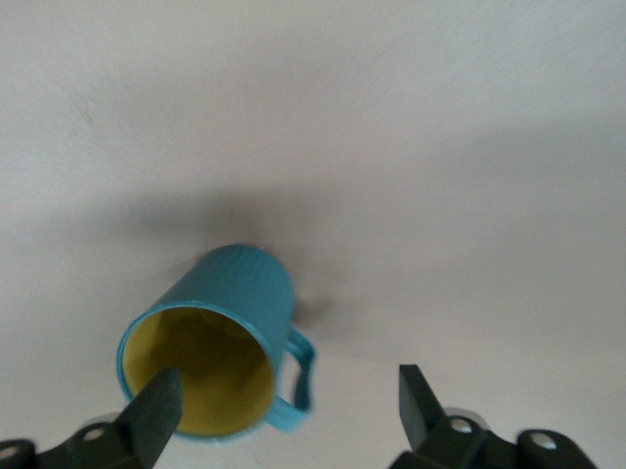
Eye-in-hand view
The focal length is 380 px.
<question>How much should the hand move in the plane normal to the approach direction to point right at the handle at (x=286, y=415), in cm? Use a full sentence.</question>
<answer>To line the gripper up with the handle at (x=286, y=415) in its own frame, it should move 0.6 centimetres left and 4.8 centimetres down.</answer>
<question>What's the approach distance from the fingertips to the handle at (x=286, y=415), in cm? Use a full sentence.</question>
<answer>The gripper's remaining advance to be level with the handle at (x=286, y=415) is 4.6 centimetres.</answer>
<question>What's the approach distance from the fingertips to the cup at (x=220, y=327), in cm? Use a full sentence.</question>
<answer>The gripper's remaining advance to be level with the cup at (x=220, y=327) is 10.0 centimetres.</answer>
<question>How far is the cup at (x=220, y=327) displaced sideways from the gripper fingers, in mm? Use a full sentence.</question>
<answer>Seen from the wrist camera, the cup at (x=220, y=327) is offset from the fingertips by 55 millimetres left.</answer>
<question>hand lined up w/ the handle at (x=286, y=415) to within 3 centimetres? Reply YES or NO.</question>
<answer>NO.</answer>
